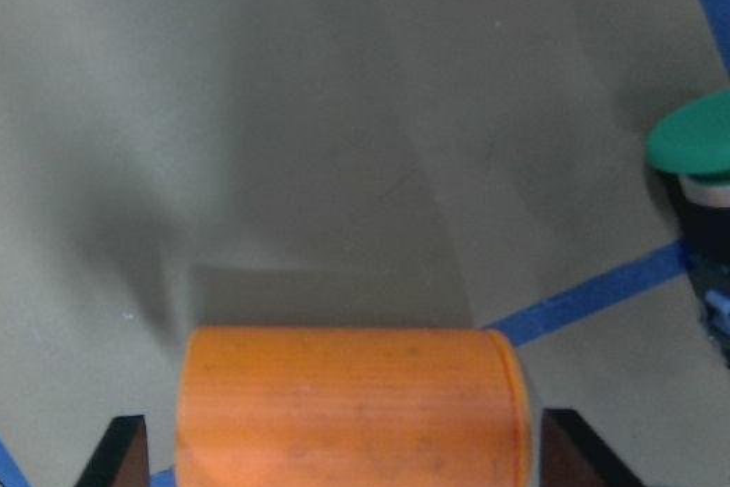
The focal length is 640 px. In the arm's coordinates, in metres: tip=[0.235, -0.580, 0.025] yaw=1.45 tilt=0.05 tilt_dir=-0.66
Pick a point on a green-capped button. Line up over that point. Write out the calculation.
Green-capped button: at (688, 144)
Where the gripper would land: (338, 427)
Error right in the picture ~ 0.083 m
Error up in the picture ~ 0.069 m
Picture right, in the arm's axes = (cos(yaw), sin(yaw)) = (cos(1.45), sin(1.45)) = (0.121, 0.993)
Picture up, in the arm's axes = (-sin(yaw), cos(yaw)) = (-0.993, 0.121)
Move = error right * picture right + error up * picture up = 0.083 * (0.121, 0.993) + 0.069 * (-0.993, 0.121) = (-0.058, 0.091) m
Target = tip + move = (0.235, -0.580) + (-0.058, 0.091) = (0.177, -0.489) m
Distance to move = sqrt((-0.058)**2 + 0.091**2) = 0.108 m
Lined up before moving (within 0.02 m)? 0.108 >= 0.02, so no
